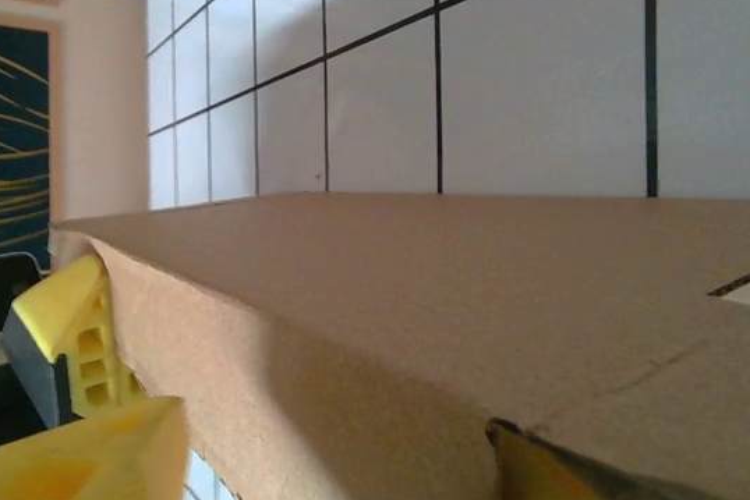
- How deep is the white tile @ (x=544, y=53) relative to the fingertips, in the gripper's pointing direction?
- Around 16.0 cm forward.
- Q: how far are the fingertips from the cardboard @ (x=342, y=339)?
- It's 1.8 cm.
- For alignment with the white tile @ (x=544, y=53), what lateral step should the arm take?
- Close to 9.5 cm right.
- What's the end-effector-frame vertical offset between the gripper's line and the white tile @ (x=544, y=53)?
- Offset is 3.3 cm up.
